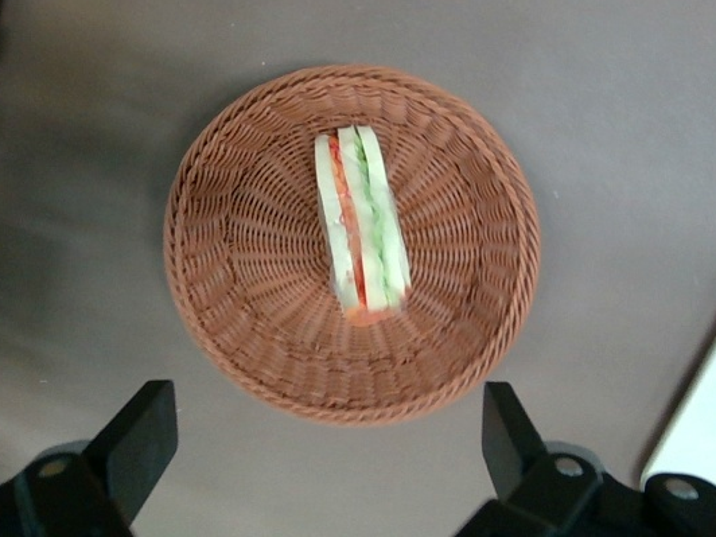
[INFO] the basket_width: 29.0 centimetres.
[INFO] the basket vs the sandwich farther: The basket.
